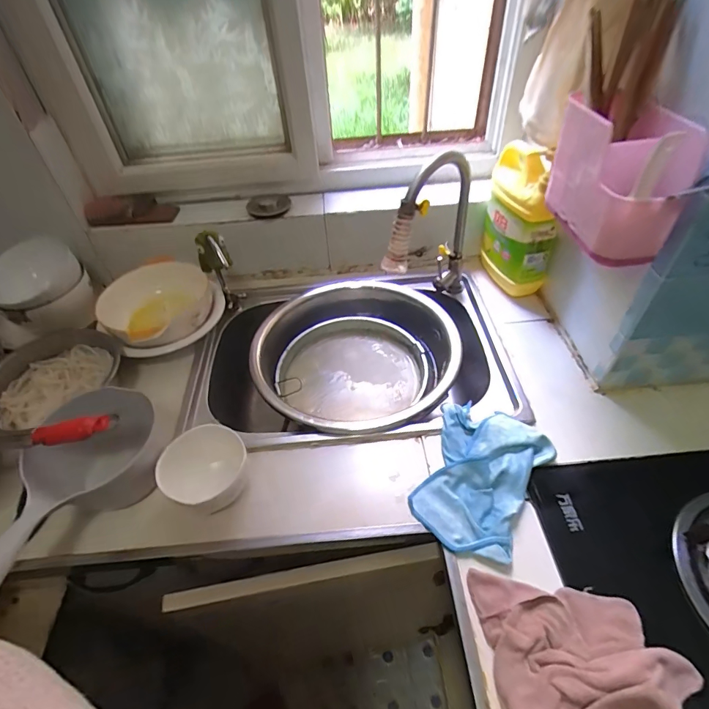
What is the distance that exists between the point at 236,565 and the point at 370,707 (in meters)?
0.557

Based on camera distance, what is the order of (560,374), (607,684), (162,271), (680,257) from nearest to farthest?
(607,684) < (680,257) < (560,374) < (162,271)

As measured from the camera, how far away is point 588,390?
63.8cm

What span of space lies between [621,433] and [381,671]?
0.739m

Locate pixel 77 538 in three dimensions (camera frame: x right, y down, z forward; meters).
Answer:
(-0.333, 0.221, 0.502)

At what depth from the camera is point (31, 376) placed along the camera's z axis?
0.630 meters

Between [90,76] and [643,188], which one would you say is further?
[90,76]

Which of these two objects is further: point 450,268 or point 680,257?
point 450,268

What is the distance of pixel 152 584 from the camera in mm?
588

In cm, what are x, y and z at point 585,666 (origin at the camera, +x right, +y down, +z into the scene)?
(21.5, 29.1, 38.9)

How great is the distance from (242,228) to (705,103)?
64.0 cm

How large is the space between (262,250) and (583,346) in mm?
577

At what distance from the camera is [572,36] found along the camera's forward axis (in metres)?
0.533

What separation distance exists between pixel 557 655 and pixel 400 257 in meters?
0.496

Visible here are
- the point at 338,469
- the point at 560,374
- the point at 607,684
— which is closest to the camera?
the point at 607,684

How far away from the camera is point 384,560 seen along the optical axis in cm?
54.3

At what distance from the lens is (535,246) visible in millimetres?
655

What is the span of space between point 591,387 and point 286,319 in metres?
0.510

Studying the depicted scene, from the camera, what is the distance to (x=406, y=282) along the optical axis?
810 millimetres

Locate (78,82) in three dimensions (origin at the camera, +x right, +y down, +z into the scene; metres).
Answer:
(-0.392, -0.385, 0.591)

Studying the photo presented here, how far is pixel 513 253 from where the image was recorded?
2.256 feet

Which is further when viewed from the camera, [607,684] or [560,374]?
[560,374]

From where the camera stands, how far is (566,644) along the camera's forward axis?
405mm
